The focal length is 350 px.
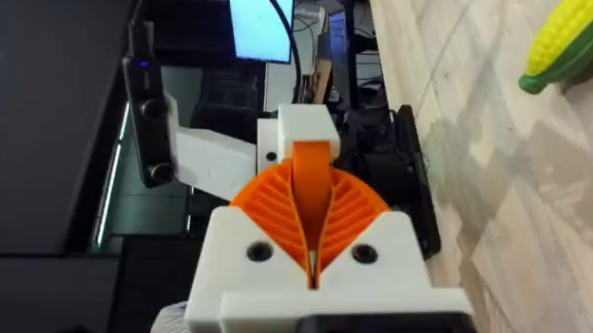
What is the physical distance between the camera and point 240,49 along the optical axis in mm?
1899

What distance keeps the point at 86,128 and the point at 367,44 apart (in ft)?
7.188

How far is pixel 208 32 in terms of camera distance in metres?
2.891

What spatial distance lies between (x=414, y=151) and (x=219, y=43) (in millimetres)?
2782

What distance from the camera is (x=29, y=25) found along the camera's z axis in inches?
102.19

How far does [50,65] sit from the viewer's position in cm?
250.5

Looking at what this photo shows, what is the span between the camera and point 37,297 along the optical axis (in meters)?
1.888

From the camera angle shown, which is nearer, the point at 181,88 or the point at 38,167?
the point at 38,167

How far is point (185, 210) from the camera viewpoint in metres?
4.303

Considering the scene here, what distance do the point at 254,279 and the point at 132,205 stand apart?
449.4 centimetres

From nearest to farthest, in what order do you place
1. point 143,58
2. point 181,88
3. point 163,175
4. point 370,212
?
point 370,212 < point 143,58 < point 163,175 < point 181,88

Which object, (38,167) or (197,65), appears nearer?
(38,167)

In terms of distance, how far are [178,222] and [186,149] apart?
4.210 m

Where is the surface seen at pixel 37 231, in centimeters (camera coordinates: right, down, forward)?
(-152.3, 38.6, 207.5)

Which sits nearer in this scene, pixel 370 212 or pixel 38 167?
pixel 370 212

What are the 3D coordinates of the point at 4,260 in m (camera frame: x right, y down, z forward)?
(-1.592, 0.513, 1.930)

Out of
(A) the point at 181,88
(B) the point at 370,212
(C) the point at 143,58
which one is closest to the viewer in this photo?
(B) the point at 370,212

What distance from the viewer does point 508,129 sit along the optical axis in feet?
0.880

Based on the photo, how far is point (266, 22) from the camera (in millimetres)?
1697

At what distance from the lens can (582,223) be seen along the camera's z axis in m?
0.203

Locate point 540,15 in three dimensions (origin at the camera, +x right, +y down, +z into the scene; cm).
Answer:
(17.1, -10.7, 23.9)

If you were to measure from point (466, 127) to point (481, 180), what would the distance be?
0.185 ft

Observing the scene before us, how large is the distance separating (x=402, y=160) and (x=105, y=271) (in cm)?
206.0
